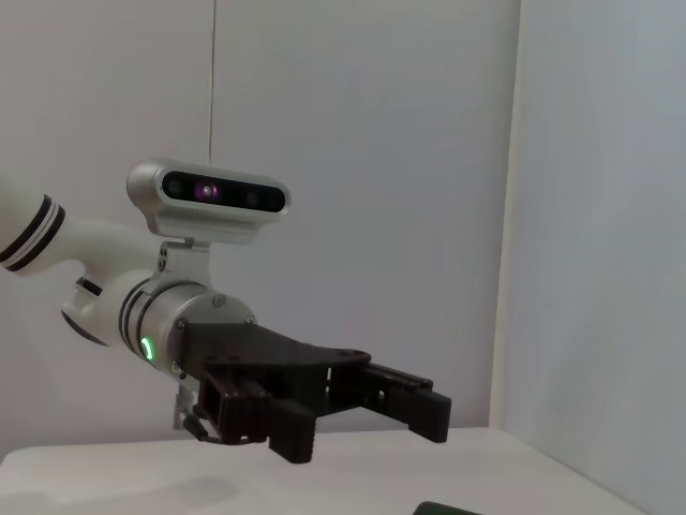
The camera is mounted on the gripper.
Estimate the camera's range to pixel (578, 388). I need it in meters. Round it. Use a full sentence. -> The distance from the camera to pixel (578, 388) is 0.70 meters.
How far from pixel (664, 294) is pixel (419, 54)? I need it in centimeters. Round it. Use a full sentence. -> The 3D distance between pixel (419, 54) and pixel (664, 294) comes to 39 centimeters.
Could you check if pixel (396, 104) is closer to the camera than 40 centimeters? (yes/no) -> No
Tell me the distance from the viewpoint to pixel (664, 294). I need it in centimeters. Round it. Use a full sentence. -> Pixel (664, 294) sits 59 centimeters from the camera.
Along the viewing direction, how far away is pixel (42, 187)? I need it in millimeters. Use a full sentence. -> From where the picture was taken, pixel (42, 187) is about 660 millimeters away.
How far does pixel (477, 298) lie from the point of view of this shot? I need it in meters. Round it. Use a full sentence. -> The estimated depth of pixel (477, 298) from the camera is 0.83 meters.
